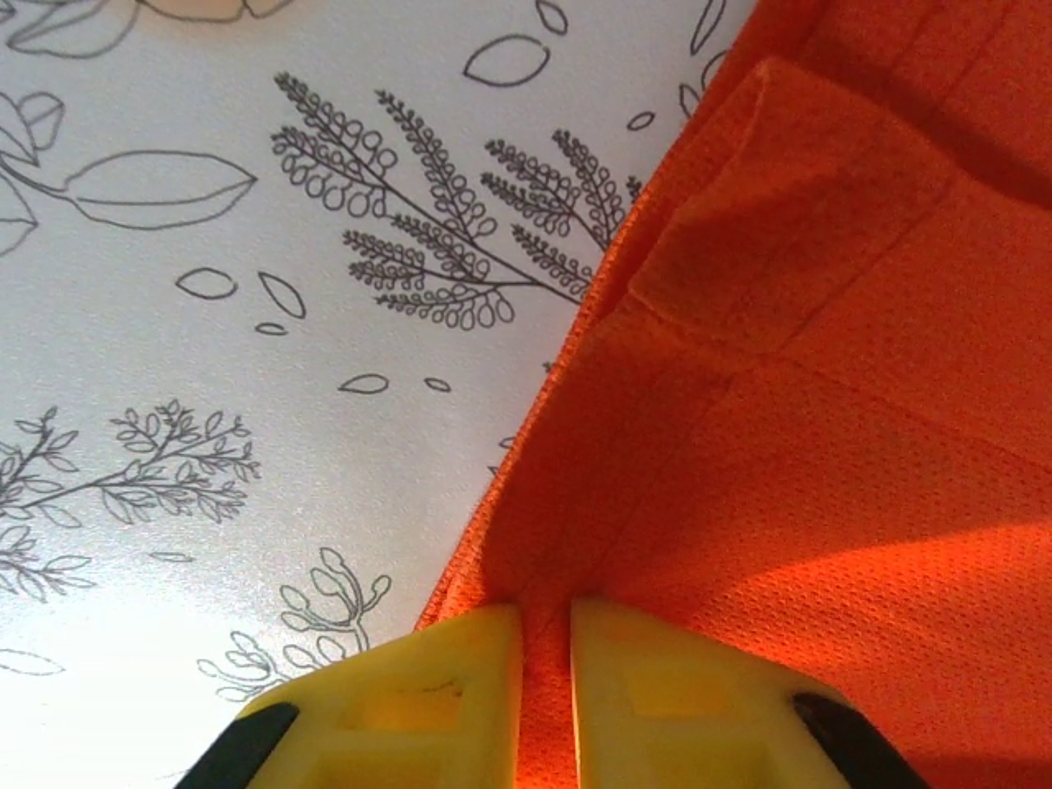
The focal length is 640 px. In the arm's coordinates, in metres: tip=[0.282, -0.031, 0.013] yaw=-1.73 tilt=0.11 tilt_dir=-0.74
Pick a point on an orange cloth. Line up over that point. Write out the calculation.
Orange cloth: pixel (783, 447)
Spot straight below the gripper: (543, 629)
Error right in the image ~ 0.031 m
Error up in the image ~ 0.030 m
Image right, in the arm's axes = (cos(yaw), sin(yaw)) = (cos(-1.73), sin(-1.73)) = (-0.159, -0.987)
Image up, in the arm's axes = (-sin(yaw), cos(yaw)) = (0.987, -0.159)
Move = error right * image right + error up * image up = 0.031 * (-0.159, -0.987) + 0.030 * (0.987, -0.159) = (0.025, -0.035) m
Target = tip + move = (0.282, -0.031) + (0.025, -0.035) = (0.307, -0.066) m
Length of the move = sqrt(0.025**2 + (-0.035)**2) = 0.043 m
Lined up before the move (within 0.02 m)? 0.043 >= 0.02, so no
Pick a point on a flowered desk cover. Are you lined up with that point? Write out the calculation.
Flowered desk cover: pixel (308, 230)
Spot straight below the gripper: (543, 629)
Error right in the image ~ -0.025 m
Error up in the image ~ 0.058 m
Image right, in the arm's axes = (cos(yaw), sin(yaw)) = (cos(-1.73), sin(-1.73)) = (-0.159, -0.987)
Image up, in the arm's axes = (-sin(yaw), cos(yaw)) = (0.987, -0.159)
Move = error right * image right + error up * image up = -0.025 * (-0.159, -0.987) + 0.058 * (0.987, -0.159) = (0.061, 0.015) m
Target = tip + move = (0.282, -0.031) + (0.061, 0.015) = (0.343, -0.016) m
Length of the move = sqrt(0.061**2 + 0.015**2) = 0.063 m
Lined up (within 0.02 m)? 0.063 >= 0.02, so no
